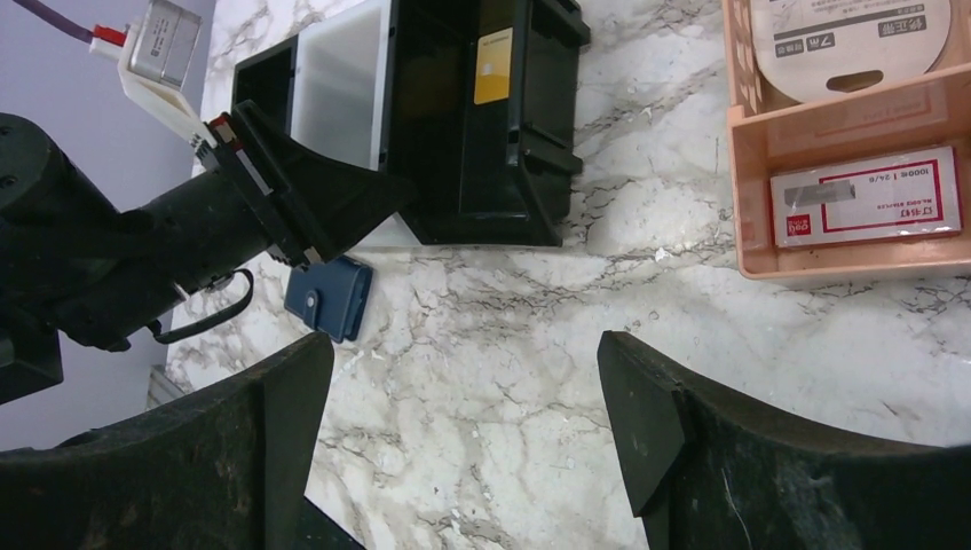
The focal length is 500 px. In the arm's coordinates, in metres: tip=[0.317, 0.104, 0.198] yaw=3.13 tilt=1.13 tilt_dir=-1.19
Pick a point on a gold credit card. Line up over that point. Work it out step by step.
Gold credit card: pixel (494, 63)
Spot straight below the gripper: (672, 337)
Gap right in the image ~ -0.112 m
Gap up in the image ~ 0.202 m
Image right, in the arm's axes = (cos(yaw), sin(yaw)) = (cos(3.13), sin(3.13)) = (-1.000, 0.012)
Image up, in the arm's axes = (-sin(yaw), cos(yaw)) = (-0.012, -1.000)
Move = gap right * image right + gap up * image up = -0.112 * (-1.000, 0.012) + 0.202 * (-0.012, -1.000) = (0.110, -0.203) m
Goal = tip + move = (0.317, 0.104) + (0.110, -0.203) = (0.427, -0.099) m
Length of the move = sqrt(0.110**2 + (-0.203)**2) = 0.231 m
Lined up before moving (within 0.02 m)? 0.231 >= 0.02, so no
